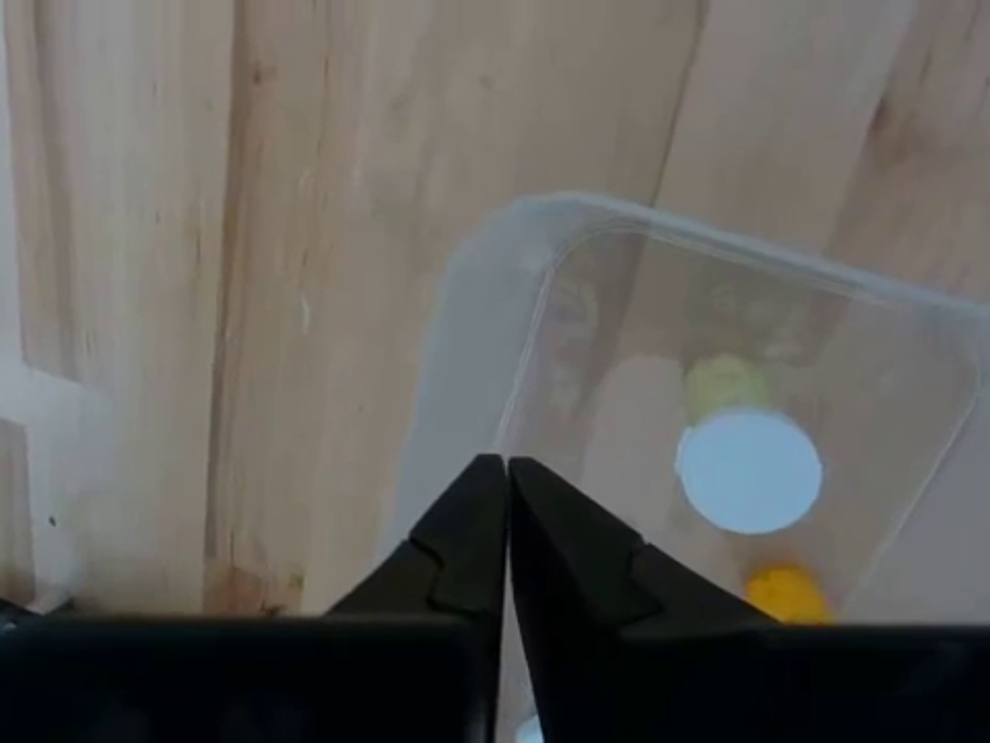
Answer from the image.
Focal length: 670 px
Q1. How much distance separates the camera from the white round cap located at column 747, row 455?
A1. The depth is 0.139 m.

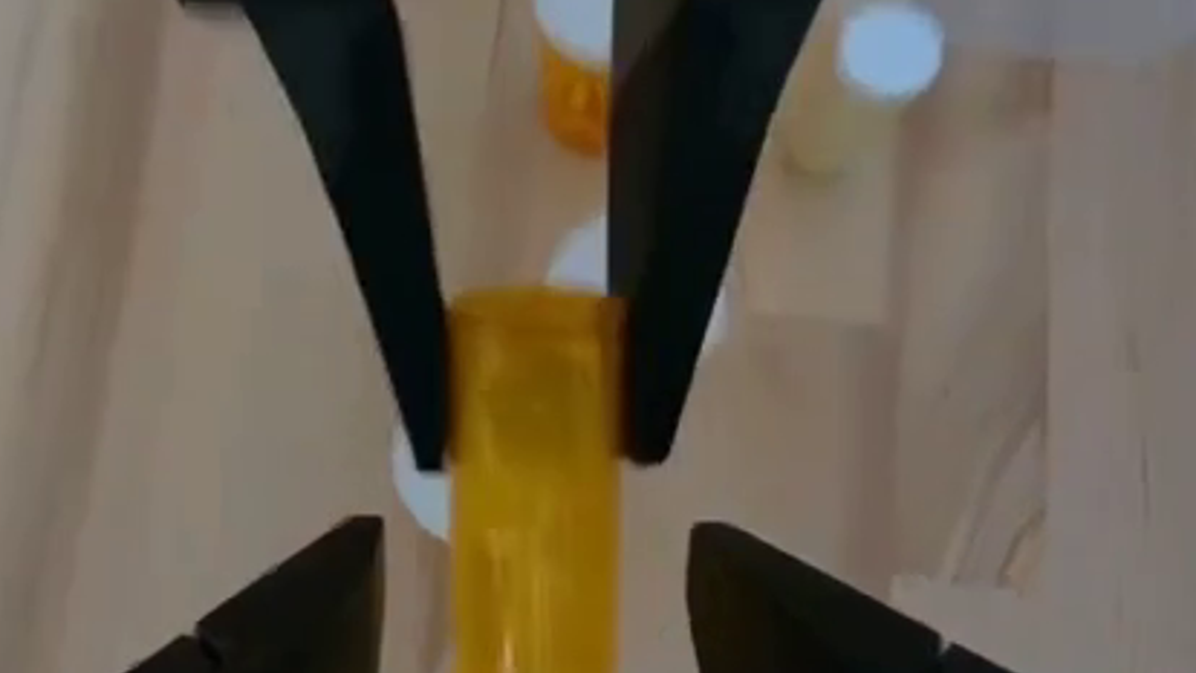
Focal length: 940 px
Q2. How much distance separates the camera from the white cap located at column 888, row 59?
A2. The depth is 0.247 m.

